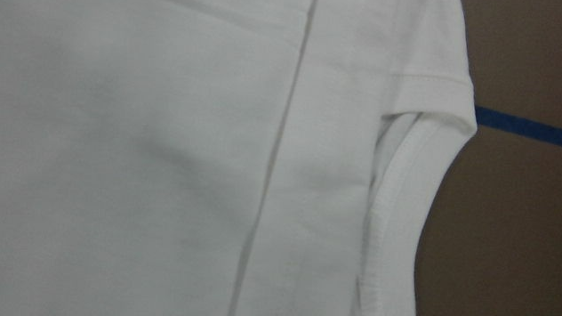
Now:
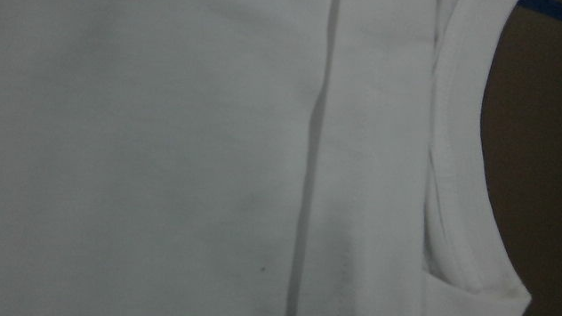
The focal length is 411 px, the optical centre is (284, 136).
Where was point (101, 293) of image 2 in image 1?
out of view
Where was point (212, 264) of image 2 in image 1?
out of view
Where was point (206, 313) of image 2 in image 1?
out of view
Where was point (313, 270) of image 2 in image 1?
out of view
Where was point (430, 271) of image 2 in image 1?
out of view
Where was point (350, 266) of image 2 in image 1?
out of view
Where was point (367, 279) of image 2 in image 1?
out of view
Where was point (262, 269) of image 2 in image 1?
out of view
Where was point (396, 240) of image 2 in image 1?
out of view
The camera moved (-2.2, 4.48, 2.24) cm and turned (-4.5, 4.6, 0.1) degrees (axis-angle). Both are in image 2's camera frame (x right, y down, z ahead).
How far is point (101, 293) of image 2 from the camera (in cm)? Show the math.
Match in image 1: out of view, so can't triangulate
Depth: about 14.0 cm
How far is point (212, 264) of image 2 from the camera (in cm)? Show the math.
Match in image 1: out of view, so can't triangulate
Depth: about 15.2 cm
